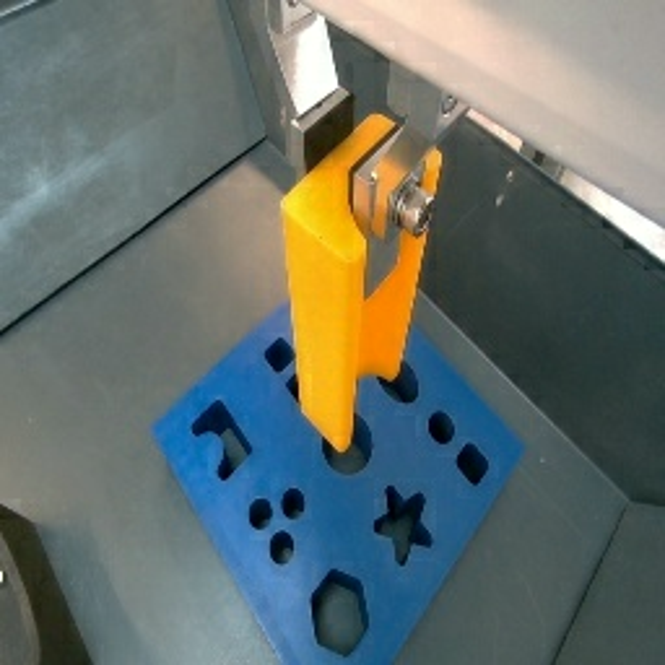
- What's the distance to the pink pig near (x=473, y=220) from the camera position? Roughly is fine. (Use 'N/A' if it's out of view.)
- N/A
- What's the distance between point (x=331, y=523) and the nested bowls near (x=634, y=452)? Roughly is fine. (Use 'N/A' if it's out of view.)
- N/A
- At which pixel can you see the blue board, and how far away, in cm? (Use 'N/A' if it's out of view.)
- (x=463, y=500), 32 centimetres
